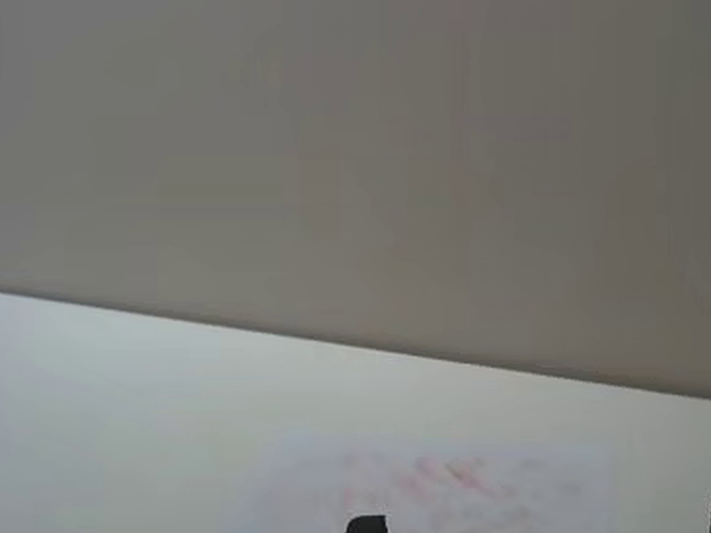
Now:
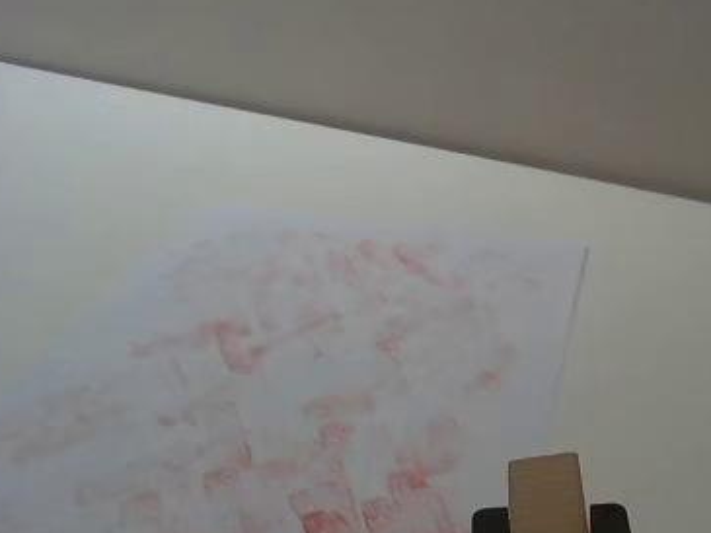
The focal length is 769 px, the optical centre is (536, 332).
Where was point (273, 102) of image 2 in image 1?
[311, 328]
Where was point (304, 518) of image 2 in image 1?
out of view
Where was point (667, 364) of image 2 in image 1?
out of view
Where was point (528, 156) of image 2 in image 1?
[541, 365]
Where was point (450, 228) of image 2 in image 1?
[490, 441]
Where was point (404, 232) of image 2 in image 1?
[452, 448]
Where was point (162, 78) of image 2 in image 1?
[209, 312]
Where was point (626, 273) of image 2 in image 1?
[646, 472]
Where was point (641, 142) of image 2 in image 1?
[639, 350]
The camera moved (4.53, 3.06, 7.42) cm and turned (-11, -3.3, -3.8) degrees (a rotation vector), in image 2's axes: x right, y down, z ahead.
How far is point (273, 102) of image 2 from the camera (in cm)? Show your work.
Match in image 1: (311, 328)
Lens distortion: small
With the camera's turn undone = (311, 328) rotated by (11, 3.3, 3.8) degrees = (360, 166)
Shift in x = 360 - 273 = 87 px
Pixels from centre = 360 - 536 = -176 px
Depth = (focal length × move right - pixels from centre × move ahead) / shift = (769 × 4.53 - (-176) × 7.42) / 87 = (3483.57 - (-1305.92)) / 87 = 4789.49 / 87 = 55.1 cm
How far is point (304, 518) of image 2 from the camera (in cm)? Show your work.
Match in image 1: out of view, so can't triangulate
Estimated depth ≈ 25.0 cm
